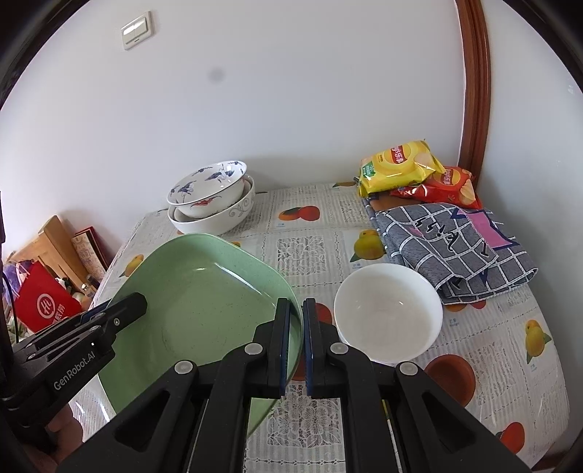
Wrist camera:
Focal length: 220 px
Comparing how far point <347, 381> and the plain white round bowl seen at <388, 313> are from the camera, the farther is the plain white round bowl seen at <388, 313>.
A straight line from point <191, 116> to the plain white round bowl seen at <388, 313> would be 57 cm long.
The distance from point <476, 169> to point <477, 220> is 30 cm.
Comparing how far point <370, 278> and point <477, 220> are from the camera, the farther is point <477, 220>.
From the lens, point <412, 157> is about 38 cm away.
From where the picture was taken, point <261, 172> is about 54 cm away.
The camera sees point <191, 116> at a depth of 43 cm.
Seen from the camera, point <476, 169> lies at a depth of 46 cm.
